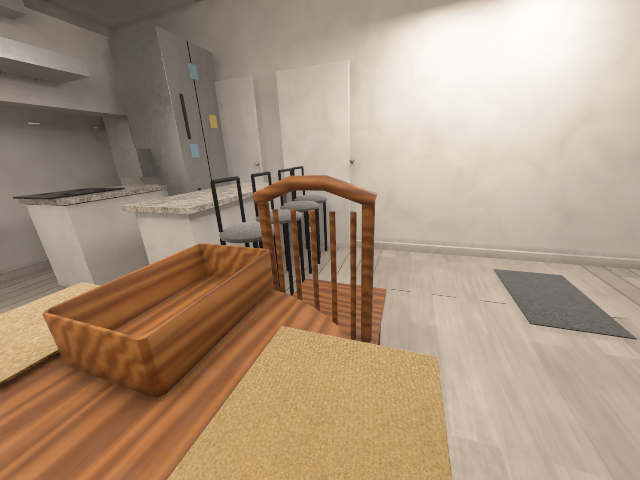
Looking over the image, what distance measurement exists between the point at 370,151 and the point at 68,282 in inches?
136.88

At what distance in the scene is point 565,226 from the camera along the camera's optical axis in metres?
2.575

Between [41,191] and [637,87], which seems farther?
[41,191]

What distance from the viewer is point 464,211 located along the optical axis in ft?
9.296

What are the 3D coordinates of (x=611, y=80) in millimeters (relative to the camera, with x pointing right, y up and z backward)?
(2475, 1354, -2149)

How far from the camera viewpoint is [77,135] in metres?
3.287

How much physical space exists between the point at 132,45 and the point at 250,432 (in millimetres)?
3663

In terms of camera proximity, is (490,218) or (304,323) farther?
(490,218)

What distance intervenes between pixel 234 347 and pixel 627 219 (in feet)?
11.926

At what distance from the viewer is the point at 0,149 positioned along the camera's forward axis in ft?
8.799

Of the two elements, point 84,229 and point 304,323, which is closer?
point 304,323

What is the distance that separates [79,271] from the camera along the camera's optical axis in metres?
2.422

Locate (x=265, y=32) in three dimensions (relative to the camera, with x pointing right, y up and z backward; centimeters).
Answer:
(-62.8, 239.3, -291.9)

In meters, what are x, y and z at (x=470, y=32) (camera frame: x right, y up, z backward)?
(1.394, 1.921, -2.344)

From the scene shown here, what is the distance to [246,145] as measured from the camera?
10.925 ft

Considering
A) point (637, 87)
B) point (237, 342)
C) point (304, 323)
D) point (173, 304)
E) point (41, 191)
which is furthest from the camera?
point (41, 191)

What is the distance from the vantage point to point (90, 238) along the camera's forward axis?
2355 mm

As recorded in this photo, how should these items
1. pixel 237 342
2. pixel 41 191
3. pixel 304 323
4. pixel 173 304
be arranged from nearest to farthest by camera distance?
pixel 237 342 < pixel 304 323 < pixel 173 304 < pixel 41 191

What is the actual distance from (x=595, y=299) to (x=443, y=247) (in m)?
1.268

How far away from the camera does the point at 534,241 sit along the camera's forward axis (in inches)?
106.49

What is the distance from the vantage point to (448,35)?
2.401 meters

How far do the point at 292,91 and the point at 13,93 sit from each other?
2.502 metres

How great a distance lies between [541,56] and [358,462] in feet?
10.866
